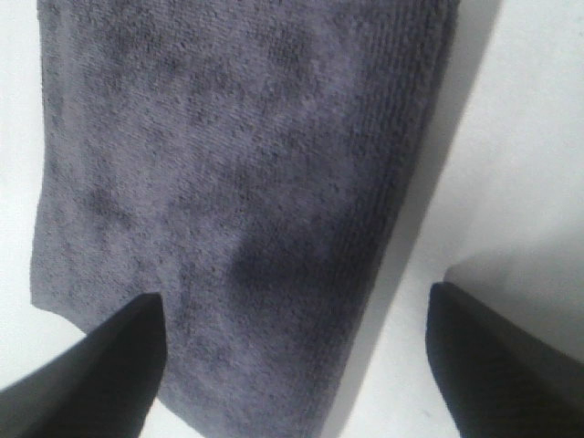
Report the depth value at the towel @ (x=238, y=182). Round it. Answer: Approximately 13 cm.
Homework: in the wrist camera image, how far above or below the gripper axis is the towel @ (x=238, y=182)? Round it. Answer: It's 3 cm up.
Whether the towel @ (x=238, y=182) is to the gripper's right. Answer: Nope
